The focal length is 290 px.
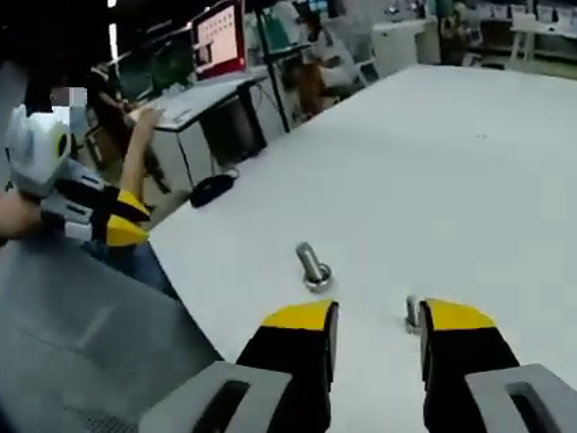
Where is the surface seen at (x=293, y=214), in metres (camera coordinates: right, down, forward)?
(0.008, -0.003, 0.489)

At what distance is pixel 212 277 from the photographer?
0.44m

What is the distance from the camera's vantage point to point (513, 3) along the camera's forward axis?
258.4 cm

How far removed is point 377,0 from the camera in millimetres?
4287

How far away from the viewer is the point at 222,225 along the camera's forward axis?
0.54 m

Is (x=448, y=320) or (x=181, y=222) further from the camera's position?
(x=181, y=222)

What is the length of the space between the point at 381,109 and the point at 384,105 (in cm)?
2.9

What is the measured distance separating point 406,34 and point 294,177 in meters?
3.41

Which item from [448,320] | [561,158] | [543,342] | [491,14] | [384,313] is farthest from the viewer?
[491,14]

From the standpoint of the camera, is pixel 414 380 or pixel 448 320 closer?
pixel 448 320

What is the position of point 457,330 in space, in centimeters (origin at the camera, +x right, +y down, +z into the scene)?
(5.2, 4.0, 7.7)

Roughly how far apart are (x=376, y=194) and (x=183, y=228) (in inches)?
15.65

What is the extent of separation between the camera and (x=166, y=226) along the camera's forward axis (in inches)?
24.12

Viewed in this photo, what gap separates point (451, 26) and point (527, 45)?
4.637 ft

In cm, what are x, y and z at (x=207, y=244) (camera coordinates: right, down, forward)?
(-14.9, 5.3, 50.9)

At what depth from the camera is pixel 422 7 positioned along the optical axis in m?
3.39

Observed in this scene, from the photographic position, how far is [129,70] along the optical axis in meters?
4.22

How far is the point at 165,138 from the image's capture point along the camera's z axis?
80.94 inches

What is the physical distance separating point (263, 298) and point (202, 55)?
83.3cm

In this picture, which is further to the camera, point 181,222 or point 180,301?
point 181,222

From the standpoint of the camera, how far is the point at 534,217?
285 millimetres

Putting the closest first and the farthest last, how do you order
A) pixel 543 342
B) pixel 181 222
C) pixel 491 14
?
pixel 543 342
pixel 181 222
pixel 491 14

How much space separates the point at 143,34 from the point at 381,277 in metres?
6.28
